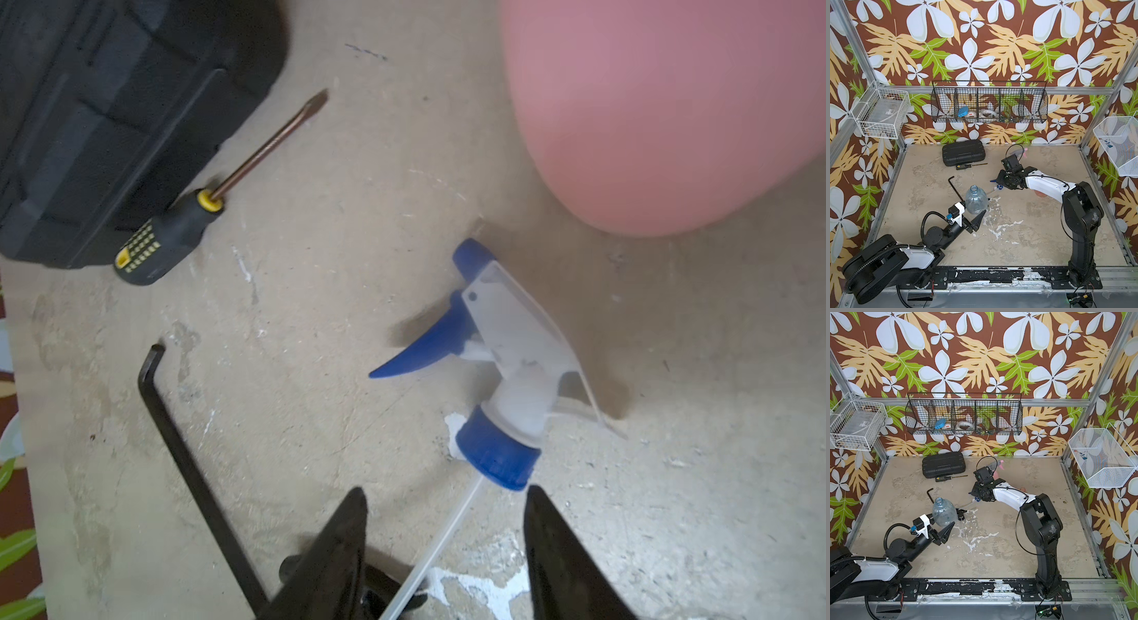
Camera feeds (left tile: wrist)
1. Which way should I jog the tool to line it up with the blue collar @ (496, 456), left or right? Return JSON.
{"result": "right"}
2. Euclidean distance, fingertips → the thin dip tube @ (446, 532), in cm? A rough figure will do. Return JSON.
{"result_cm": 8}
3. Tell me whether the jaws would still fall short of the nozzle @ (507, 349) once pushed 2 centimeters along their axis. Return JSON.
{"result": true}
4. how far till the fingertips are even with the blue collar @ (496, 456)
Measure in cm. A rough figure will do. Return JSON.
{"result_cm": 3}
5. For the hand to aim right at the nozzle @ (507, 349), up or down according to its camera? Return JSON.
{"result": "up"}
